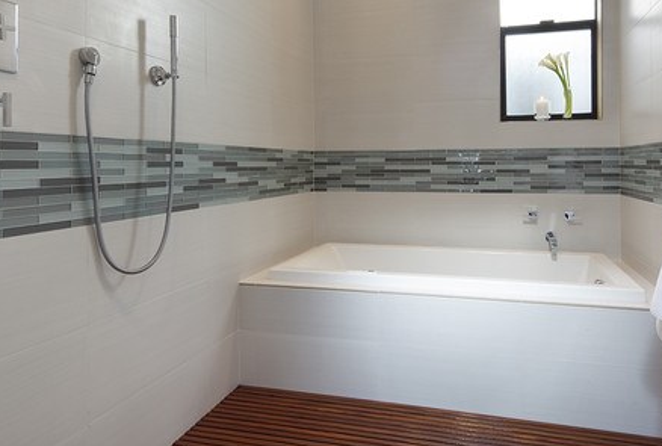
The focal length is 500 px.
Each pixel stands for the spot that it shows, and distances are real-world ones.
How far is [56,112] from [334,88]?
2041 mm

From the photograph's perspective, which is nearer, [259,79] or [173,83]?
[173,83]

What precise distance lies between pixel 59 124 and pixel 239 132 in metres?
1.04

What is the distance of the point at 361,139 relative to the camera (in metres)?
3.29

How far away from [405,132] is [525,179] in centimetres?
81

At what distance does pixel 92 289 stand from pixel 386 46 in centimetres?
228

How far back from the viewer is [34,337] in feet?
4.99

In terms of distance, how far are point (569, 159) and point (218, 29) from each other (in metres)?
2.08

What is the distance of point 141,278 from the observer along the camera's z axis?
1920 millimetres

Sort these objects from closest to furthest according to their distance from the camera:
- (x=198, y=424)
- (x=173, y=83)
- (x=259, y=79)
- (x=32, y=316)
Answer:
(x=32, y=316)
(x=173, y=83)
(x=198, y=424)
(x=259, y=79)

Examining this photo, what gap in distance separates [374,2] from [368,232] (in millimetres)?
1506

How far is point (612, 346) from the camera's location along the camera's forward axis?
196cm

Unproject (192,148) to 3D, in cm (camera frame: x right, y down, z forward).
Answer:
(-58, -32, 217)

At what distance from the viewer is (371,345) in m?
2.36

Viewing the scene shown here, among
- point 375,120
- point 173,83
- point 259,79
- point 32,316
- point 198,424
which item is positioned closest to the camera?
point 32,316

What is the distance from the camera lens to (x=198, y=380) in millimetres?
2301

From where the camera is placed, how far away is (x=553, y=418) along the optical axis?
2.08 metres

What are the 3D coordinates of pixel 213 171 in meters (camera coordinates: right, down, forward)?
(-0.52, -0.24, 2.33)

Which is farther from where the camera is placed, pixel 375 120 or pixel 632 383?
pixel 375 120

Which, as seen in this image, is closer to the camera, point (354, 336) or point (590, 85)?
point (354, 336)

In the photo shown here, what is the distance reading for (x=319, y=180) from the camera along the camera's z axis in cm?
342

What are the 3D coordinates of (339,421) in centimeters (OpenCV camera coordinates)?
(5, 85, 223)

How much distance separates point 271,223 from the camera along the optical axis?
2890 mm
